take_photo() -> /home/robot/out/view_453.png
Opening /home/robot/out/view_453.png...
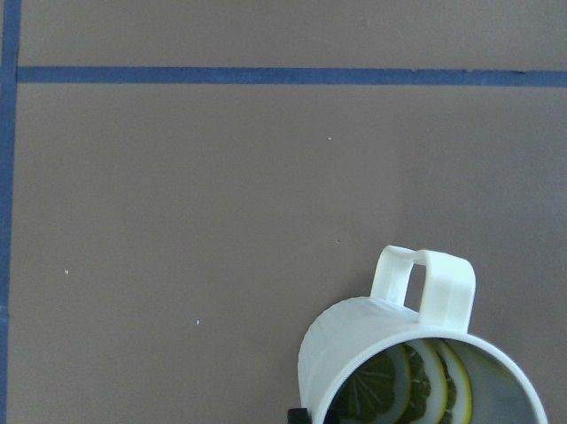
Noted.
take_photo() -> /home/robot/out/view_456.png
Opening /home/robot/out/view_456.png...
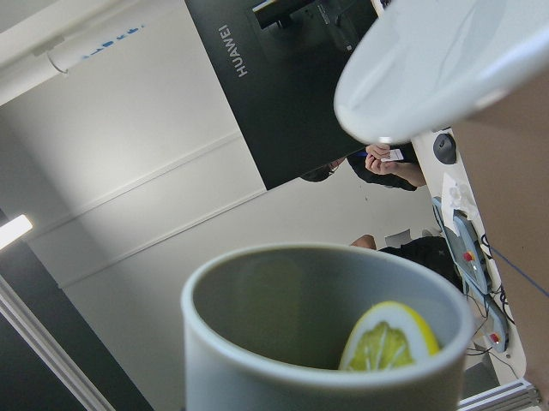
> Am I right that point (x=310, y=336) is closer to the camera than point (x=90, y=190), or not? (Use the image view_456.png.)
Yes
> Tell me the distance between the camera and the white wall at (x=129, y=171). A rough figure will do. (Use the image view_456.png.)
About 2756 mm
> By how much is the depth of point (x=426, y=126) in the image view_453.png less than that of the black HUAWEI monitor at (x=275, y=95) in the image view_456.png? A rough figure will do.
497 mm
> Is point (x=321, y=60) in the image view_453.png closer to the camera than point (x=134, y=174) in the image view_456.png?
Yes
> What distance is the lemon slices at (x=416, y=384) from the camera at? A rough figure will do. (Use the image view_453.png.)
About 199 mm
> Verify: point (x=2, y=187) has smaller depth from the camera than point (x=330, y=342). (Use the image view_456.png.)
No
